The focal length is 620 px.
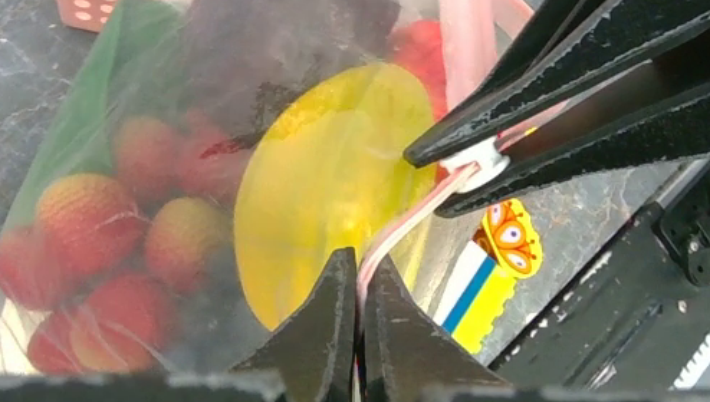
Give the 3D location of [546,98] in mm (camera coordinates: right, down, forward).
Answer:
(43, -23, 139)

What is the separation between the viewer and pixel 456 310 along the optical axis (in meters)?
0.414

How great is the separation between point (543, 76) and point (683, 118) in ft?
0.098

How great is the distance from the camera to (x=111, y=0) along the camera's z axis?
35.7 cm

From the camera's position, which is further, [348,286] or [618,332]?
[618,332]

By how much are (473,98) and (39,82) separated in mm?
327

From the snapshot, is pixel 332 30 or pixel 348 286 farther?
pixel 332 30

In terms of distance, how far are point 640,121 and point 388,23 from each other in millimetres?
96

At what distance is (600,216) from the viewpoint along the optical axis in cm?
51.9

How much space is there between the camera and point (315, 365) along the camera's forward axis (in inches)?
3.23

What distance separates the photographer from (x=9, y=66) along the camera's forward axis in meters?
0.386

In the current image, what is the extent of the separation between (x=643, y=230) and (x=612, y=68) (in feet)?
1.473

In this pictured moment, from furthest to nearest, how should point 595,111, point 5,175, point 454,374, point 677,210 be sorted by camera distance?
point 677,210, point 5,175, point 595,111, point 454,374

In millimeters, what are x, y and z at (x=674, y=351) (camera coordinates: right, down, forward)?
(262, 123, 503)

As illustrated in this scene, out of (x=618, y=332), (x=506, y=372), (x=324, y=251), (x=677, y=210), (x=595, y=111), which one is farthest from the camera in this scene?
(x=677, y=210)

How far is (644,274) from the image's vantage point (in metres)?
0.516

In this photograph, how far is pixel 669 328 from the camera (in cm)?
50.9

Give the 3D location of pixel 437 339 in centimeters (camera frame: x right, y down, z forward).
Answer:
(1.2, 2.0, 9.2)

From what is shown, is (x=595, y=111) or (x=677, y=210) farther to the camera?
(x=677, y=210)

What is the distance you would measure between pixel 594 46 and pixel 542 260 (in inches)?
14.92

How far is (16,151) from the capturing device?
374mm

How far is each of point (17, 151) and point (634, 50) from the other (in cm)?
36.0

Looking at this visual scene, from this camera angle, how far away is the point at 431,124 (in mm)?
186
